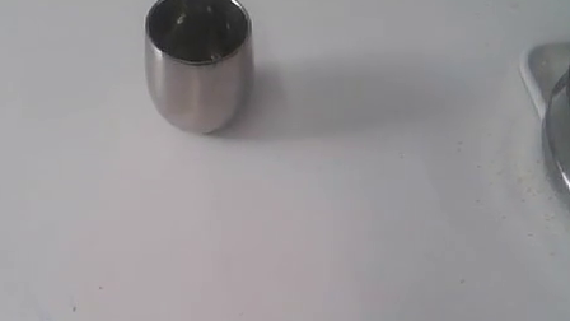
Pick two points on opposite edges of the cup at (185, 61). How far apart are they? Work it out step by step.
Actual span: about 7.0 cm
Edges: (145, 61), (252, 61)
Span in pixels = 252 - 145 = 107 px
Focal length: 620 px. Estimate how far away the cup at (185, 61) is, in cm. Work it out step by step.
Depth = focal length * actual span / span in pixels = 620 * 7.0 / 107 = 40.6 cm
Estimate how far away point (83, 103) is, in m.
0.463
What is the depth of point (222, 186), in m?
0.432
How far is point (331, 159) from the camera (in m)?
0.443
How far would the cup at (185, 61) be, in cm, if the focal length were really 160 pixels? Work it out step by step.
Depth = focal length * actual span / span in pixels = 160 * 7.0 / 107 = 10.5 cm
